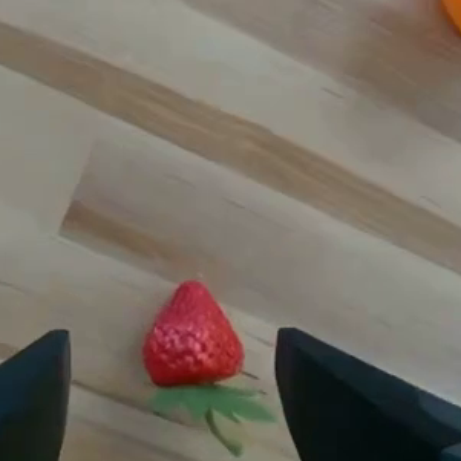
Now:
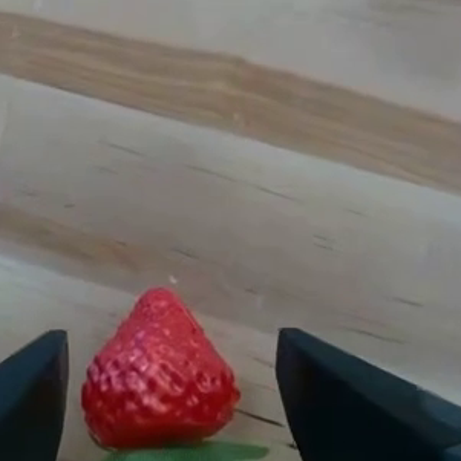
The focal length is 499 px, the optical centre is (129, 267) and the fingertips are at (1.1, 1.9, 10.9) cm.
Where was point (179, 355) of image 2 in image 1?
[217, 329]
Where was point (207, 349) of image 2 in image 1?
[228, 326]
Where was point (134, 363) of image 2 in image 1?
[190, 331]
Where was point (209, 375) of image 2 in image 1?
[232, 344]
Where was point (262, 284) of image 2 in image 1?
[260, 285]
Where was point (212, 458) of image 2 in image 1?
[227, 395]
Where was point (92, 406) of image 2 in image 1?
[157, 357]
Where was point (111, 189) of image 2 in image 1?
[163, 205]
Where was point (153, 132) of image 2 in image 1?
[198, 169]
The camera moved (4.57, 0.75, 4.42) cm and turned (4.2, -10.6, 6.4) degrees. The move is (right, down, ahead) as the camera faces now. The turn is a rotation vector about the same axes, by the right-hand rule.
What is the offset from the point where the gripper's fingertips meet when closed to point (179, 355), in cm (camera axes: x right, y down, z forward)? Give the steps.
Same point in image 1: (217, 329)
Lens distortion: small
Without the rotation = (217, 329) rotated by (-4.2, 10.6, -6.4) degrees = (327, 355)
Disparity in x = 327 - 179 = 148 px
Pixels from centre = 327 - 129 = 198 px
Depth = (focal length · move right - pixels from centre · move ahead) / disparity = (499 · 4.57 - 198 · 4.42) / 148 = (2280.43 - 875.16) / 148 = 1405.27 / 148 = 9.5 cm
Right of the camera = (x - centre x) · depth / focal length = (179 - 129) · 9.5 / 499 = 1.0 cm
Down from the camera = (y - centre y) · depth / focal length = (355 - 267) · 9.5 / 499 = 1.7 cm
From the fingertips = (right, down, depth) - fingertips = (1.0, 1.7, 9.5) - (1.1, 1.9, 10.9) = (-0.1, -0.2, -1.4) cm
Between the fingers? yes
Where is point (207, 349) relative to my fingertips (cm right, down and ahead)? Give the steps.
Same point in image 1: (228, 326)
Lens distortion: small
Without the rotation = (228, 326) rotated by (-4.2, 10.6, -6.4) degrees = (339, 350)
Disparity in x = 339 - 207 = 132 px
Pixels from centre = 339 - 129 = 210 px
Depth = (focal length · move right - pixels from centre · move ahead) / disparity = (499 · 4.57 - 210 · 4.42) / 132 = (2280.43 - 928.2) / 132 = 1352.23 / 132 = 10.2 cm
Right of the camera = (x - centre x) · depth / focal length = (207 - 129) · 10.2 / 499 = 1.6 cm
Down from the camera = (y - centre y) · depth / focal length = (349 - 267) · 10.2 / 499 = 1.7 cm
From the fingertips = (right, down, depth) - fingertips = (1.6, 1.7, 10.2) - (1.1, 1.9, 10.9) = (0.5, -0.2, -0.7) cm
Between the fingers? yes
